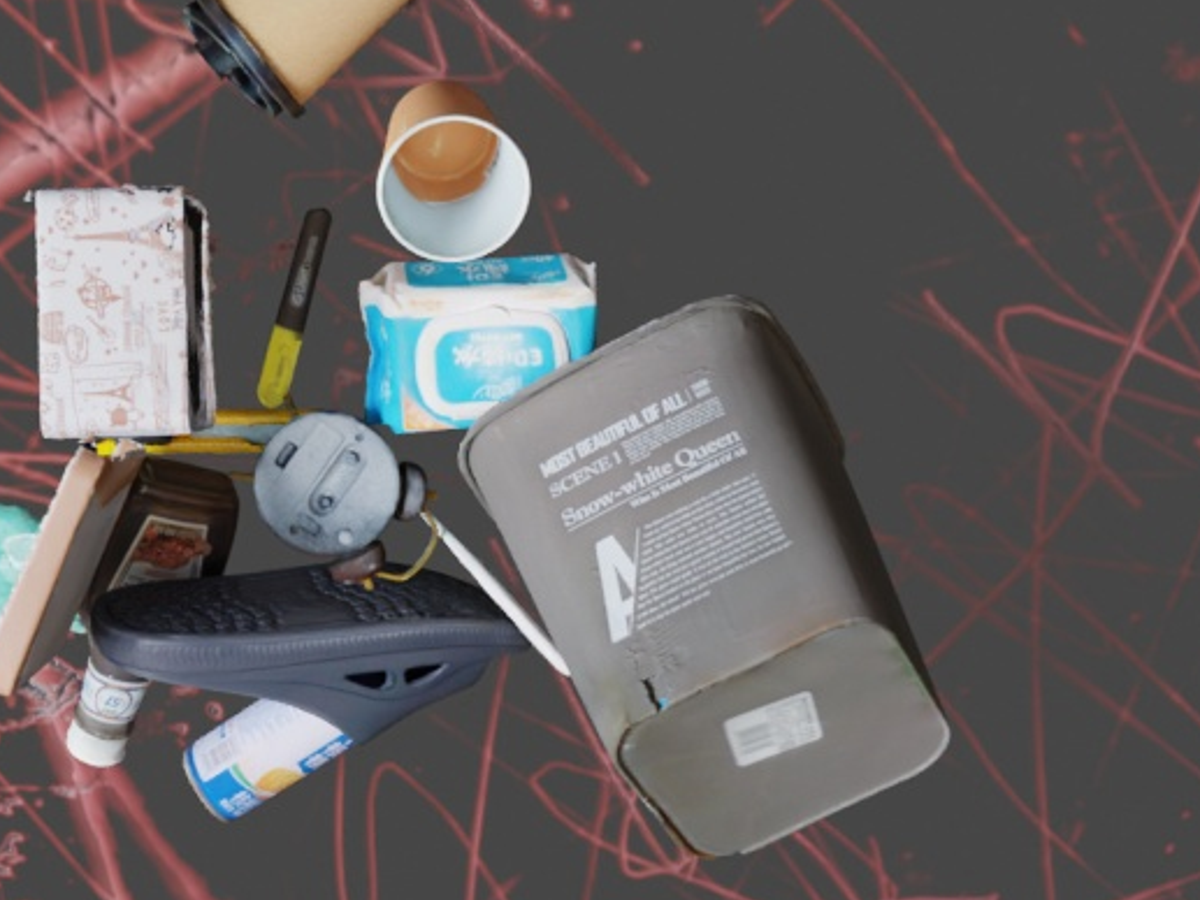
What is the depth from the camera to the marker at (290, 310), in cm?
123.0
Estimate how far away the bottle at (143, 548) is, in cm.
127.7
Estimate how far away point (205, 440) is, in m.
1.246
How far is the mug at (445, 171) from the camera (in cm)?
114.4
